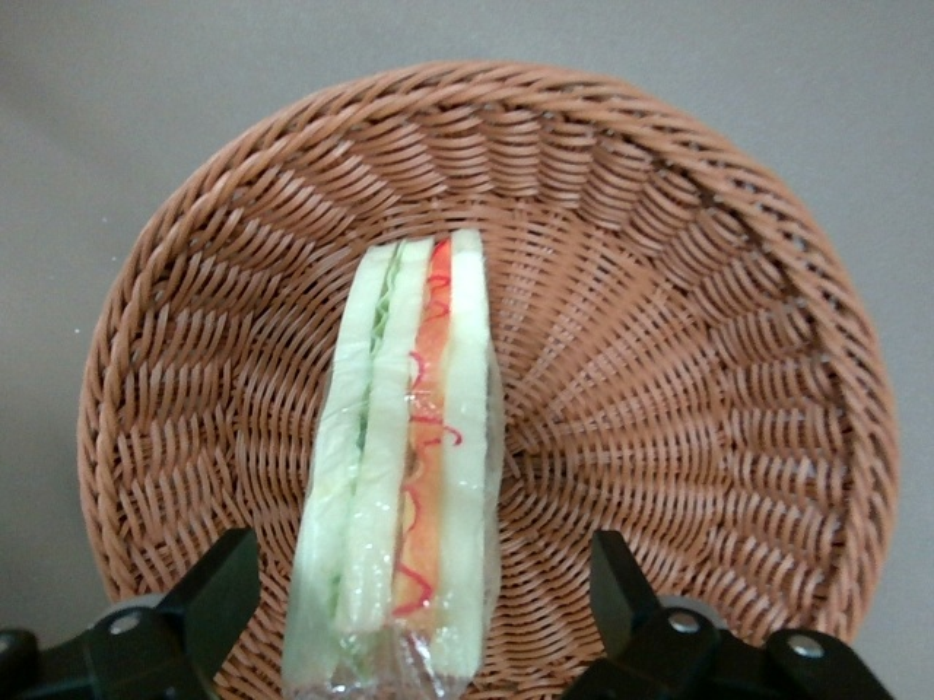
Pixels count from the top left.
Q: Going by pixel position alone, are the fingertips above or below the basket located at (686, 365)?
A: below
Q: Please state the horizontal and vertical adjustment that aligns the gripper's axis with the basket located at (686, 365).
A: 4.0 inches right and 1.5 inches up
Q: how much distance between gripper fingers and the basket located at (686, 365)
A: 5.2 inches
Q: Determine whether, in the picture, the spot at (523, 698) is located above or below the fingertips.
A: below
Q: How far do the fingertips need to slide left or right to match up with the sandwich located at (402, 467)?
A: 0.3 inches left
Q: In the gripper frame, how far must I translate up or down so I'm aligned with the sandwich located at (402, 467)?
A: 0.9 inches up
